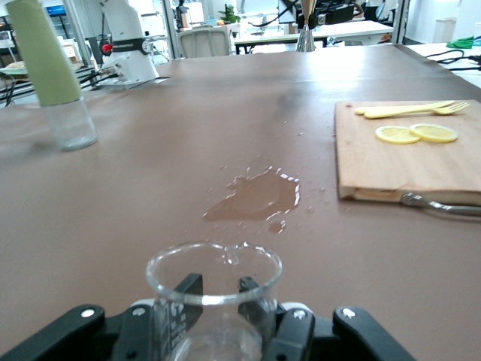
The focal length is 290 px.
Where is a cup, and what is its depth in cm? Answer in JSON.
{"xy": [216, 304], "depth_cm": 10.2}
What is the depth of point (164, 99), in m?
0.821
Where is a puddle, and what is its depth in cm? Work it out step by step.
Position in the image: (264, 195)
Edge pixels: (208, 210), (299, 184)
Size in pixels = √((299 - 208)² + (210 - 184)²) = 95 px
True size ≈ 11.3 cm
Depth = focal length × true size / size in pixels = 290 × 11.3 / 95 = 34.5 cm
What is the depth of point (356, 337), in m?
0.094
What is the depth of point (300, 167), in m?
0.388
